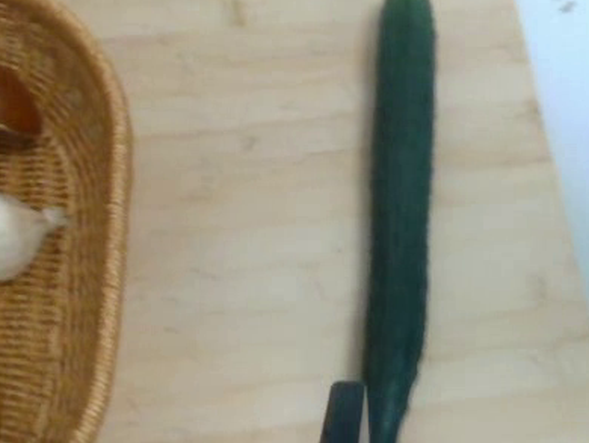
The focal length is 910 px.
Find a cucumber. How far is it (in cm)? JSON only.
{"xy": [397, 212], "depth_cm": 53.0}
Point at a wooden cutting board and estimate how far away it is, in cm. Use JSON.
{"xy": [251, 239], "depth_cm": 55.4}
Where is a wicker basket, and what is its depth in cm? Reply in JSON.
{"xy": [79, 318], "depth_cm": 51.8}
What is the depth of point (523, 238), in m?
0.572
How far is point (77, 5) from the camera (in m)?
0.600
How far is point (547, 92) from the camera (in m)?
0.618
